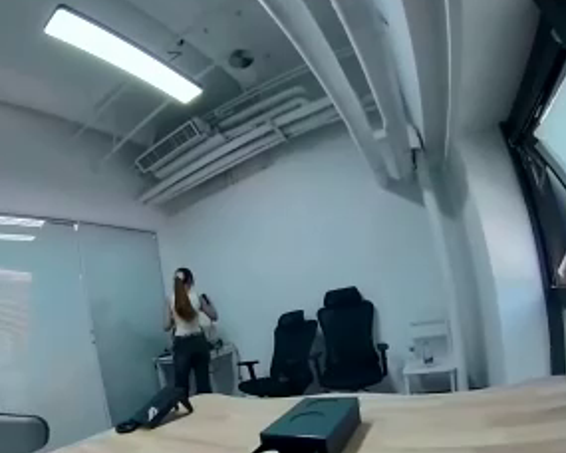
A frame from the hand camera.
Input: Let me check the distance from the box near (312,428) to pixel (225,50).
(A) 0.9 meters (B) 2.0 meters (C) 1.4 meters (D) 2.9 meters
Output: (D)
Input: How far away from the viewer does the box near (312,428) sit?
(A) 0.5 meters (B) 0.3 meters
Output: (A)
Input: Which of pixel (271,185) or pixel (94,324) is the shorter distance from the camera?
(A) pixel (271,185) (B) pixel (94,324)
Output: (B)
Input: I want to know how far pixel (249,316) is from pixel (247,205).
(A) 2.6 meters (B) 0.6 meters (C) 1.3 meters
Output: (C)
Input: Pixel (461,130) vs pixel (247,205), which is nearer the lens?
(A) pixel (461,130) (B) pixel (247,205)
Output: (A)
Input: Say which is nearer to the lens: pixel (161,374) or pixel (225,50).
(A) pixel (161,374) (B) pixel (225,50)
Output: (B)
